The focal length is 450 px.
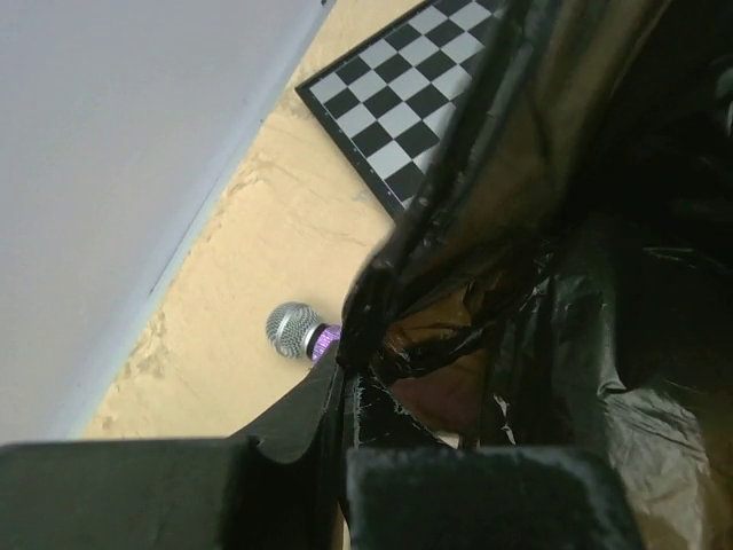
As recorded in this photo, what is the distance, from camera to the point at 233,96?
0.564 m

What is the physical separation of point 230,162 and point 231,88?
9.2cm

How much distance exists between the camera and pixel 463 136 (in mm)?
77

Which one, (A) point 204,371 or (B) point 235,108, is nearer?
(A) point 204,371

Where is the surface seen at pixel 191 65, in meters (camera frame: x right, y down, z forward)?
(-0.206, -0.241, 0.501)

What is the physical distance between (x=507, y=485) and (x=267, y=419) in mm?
63

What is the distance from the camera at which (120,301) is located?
1.649ft

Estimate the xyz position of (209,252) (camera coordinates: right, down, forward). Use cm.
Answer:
(-18.9, -3.0, 51.1)

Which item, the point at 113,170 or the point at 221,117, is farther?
the point at 221,117

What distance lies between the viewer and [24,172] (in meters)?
0.389

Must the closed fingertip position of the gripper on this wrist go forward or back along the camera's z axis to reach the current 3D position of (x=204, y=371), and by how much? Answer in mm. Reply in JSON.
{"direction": "forward", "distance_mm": 301}

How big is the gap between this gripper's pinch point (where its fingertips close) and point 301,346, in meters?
0.247

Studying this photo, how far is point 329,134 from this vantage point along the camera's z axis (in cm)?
52.6

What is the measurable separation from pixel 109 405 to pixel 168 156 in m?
0.280

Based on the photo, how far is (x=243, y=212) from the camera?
1.701ft

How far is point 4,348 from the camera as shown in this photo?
0.412m

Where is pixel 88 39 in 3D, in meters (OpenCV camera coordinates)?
(-0.261, -0.219, 0.404)

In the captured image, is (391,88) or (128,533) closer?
(128,533)

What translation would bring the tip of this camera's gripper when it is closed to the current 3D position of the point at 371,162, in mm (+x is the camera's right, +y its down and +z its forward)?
(6, -145, 316)

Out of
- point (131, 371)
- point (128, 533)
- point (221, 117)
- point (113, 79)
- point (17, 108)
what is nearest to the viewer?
point (128, 533)

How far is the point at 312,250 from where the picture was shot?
1.536ft

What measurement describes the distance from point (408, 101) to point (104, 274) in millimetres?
377

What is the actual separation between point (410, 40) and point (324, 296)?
0.320m

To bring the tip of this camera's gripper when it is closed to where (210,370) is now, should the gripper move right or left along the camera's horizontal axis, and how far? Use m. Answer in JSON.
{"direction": "left", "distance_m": 0.156}

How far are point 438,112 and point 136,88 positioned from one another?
0.312m

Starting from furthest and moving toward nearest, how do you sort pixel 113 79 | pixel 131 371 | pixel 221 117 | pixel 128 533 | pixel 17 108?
pixel 221 117, pixel 131 371, pixel 113 79, pixel 17 108, pixel 128 533

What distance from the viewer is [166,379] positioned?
0.459 meters
